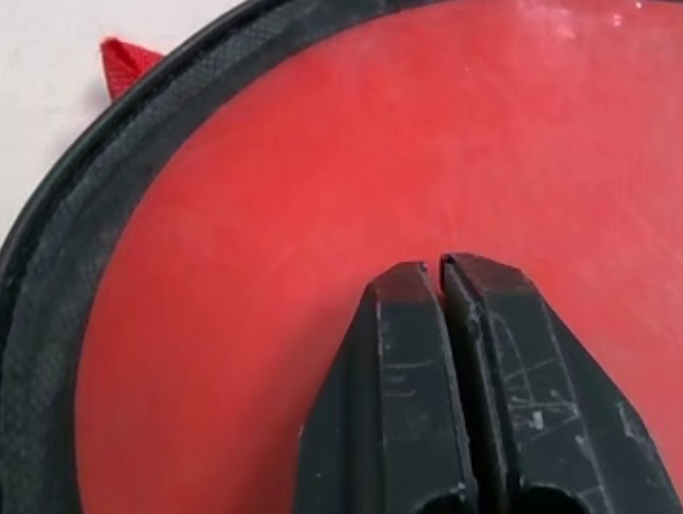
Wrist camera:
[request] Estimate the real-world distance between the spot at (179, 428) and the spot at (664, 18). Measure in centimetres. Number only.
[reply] 11.3
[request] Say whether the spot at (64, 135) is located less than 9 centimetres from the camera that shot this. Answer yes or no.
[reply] no
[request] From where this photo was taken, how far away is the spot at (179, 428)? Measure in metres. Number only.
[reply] 0.098
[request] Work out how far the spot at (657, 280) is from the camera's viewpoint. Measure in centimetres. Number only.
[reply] 11.3
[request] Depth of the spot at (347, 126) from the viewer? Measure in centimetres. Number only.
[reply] 12.4
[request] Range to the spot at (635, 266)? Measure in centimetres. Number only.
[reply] 11.4
